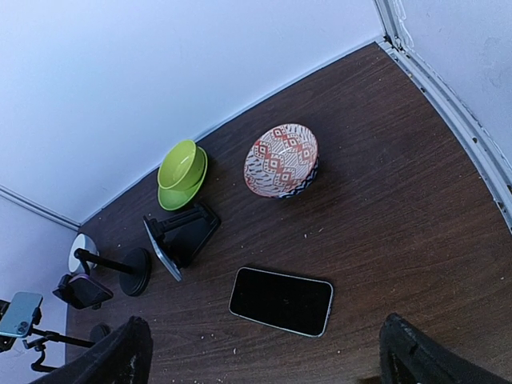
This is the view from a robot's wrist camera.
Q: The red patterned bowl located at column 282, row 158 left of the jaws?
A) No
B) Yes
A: A) No
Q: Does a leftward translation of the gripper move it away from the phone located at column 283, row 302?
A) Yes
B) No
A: A) Yes
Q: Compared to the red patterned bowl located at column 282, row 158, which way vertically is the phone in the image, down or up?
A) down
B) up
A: A) down
